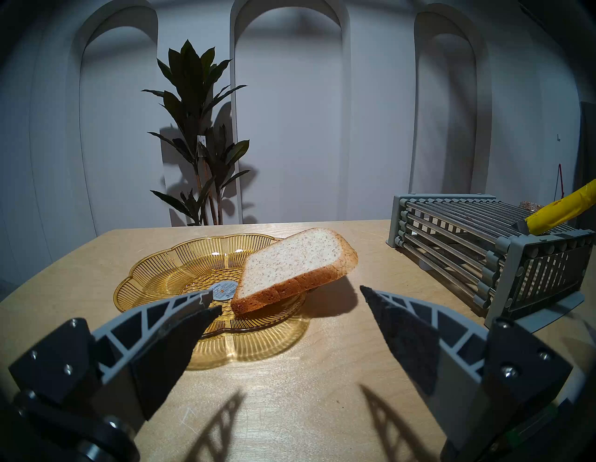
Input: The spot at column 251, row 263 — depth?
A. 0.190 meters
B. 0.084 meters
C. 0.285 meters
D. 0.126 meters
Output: C
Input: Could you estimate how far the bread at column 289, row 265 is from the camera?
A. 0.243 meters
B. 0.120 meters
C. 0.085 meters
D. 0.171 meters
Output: A
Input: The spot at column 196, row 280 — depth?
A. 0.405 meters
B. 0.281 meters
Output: B
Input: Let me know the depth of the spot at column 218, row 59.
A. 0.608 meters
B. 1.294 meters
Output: B
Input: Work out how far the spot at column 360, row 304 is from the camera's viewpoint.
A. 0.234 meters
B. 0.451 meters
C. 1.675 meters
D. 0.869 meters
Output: A
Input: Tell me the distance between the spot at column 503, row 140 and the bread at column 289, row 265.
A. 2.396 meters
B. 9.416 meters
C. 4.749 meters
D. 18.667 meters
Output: A
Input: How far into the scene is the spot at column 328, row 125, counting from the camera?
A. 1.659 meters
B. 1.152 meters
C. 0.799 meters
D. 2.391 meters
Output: A
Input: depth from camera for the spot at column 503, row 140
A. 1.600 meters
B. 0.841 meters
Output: A
